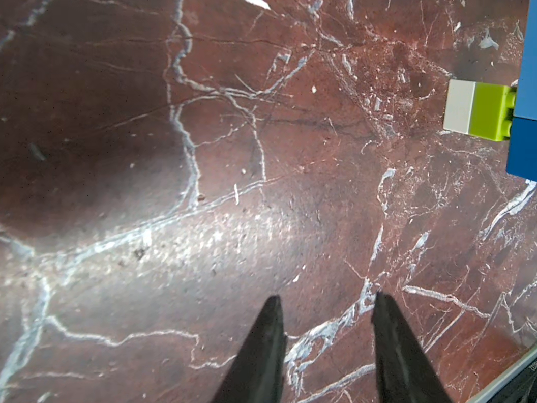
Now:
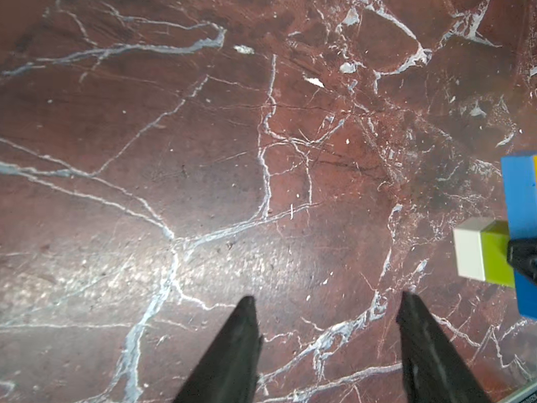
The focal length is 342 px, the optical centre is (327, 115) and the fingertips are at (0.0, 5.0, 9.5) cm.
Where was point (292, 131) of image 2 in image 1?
[224, 77]
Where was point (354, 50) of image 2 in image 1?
out of view
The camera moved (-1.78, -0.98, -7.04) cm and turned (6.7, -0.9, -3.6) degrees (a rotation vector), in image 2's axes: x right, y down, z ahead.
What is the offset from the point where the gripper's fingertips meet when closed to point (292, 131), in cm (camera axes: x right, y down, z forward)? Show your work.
In image 1: (224, 77)
Lens distortion: small
Without the rotation = (224, 77) rotated by (-6.7, 0.9, 3.6) degrees = (232, 111)
Parallax in x = 232 - 292 = -60 px
Pixels from centre = 232 - 327 = -95 px
Depth = (focal length * move right - pixels from centre * move ahead) / parallax = (342 * (-1.78) - (-95) * (-7.04)) / (-60) = (-608.76 - 668.8) / (-60) = -1277.56 / (-60) = 21.3 cm
Right of the camera = (x - centre x) * depth / focal length = (292 - 327) * 21.3 / 342 = -2.2 cm
Down from the camera = (y - centre y) * depth / focal length = (131 - 115) * 21.3 / 342 = 1.0 cm
Offset = (right, down, depth) - fingertips = (-2.2, 1.0, 21.3) - (0.0, 5.0, 9.5) = (-2.2, -4.0, 11.8) cm
Would closing now pinch that exact spot? no
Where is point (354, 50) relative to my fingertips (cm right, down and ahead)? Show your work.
In image 1: out of view, so can't triangulate
Estimated depth ~ 23.4 cm
Right of the camera ~ 1.8 cm
Down from the camera ~ -4.2 cm
Offset = (right, down, depth) - fingertips = (1.8, -4.2, 23.4) - (0.0, 5.0, 9.5) = (1.8, -9.2, 13.9) cm
Would closing now pinch that exact spot? no
